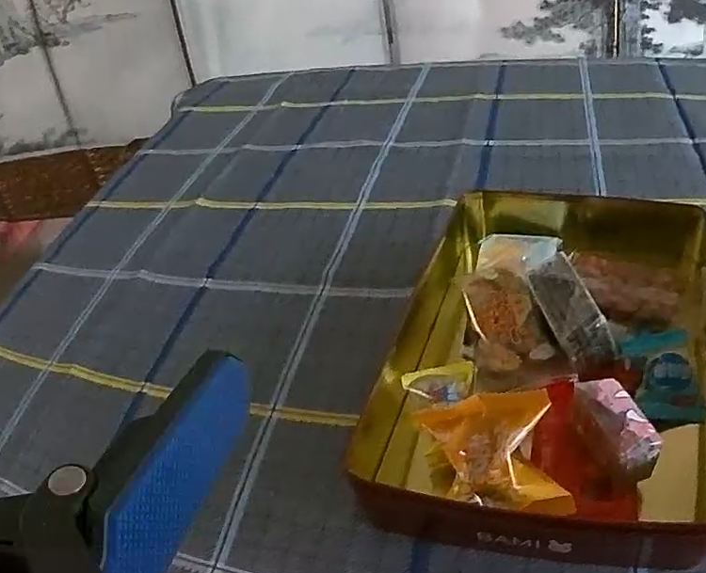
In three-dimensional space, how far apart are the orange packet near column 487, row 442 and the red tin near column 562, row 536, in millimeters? 59 mm.
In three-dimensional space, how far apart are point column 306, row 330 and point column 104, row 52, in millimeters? 1273 mm.
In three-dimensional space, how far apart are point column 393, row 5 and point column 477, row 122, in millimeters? 705 mm.
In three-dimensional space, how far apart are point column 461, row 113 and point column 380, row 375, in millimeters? 403 mm.
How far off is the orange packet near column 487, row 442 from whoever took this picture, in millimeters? 264 mm.
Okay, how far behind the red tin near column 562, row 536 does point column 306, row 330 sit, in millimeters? 180 mm.
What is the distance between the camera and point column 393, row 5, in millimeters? 1143 mm.
